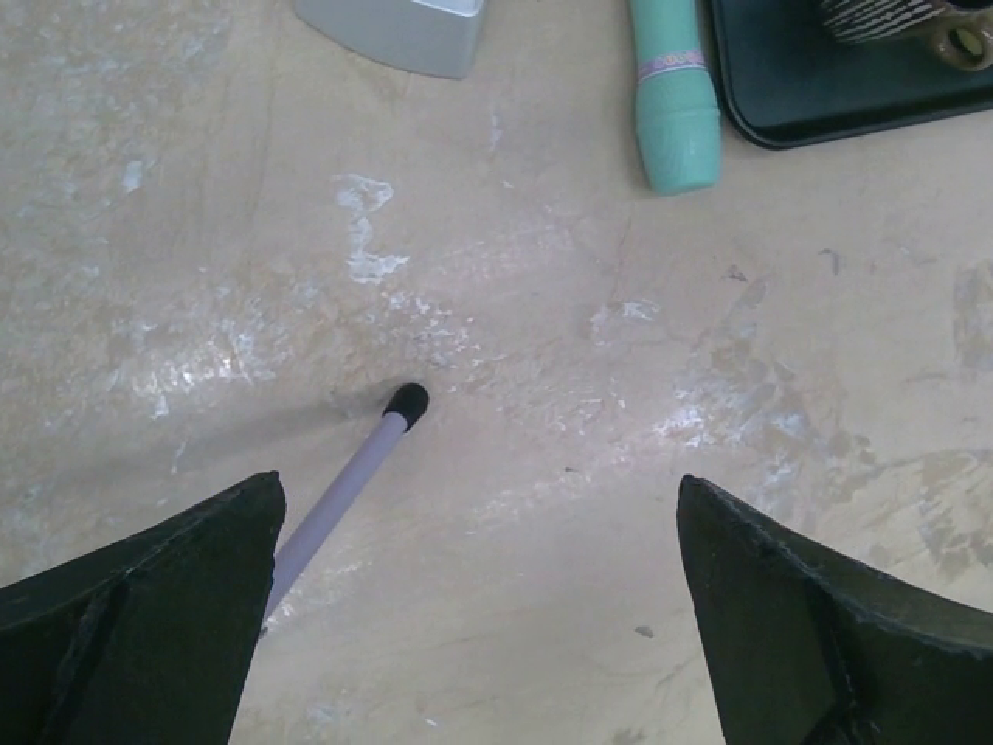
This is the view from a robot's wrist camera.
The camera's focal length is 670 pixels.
- How much more forward travel do the fingers need to be level with the black tray at pixel [813, 92]? Round it.
- About 32cm, forward only.
- If I wanted my jaws lined up with the black tray at pixel [813, 92], how far would I slide sideways? Round it.
- Around 19cm right.
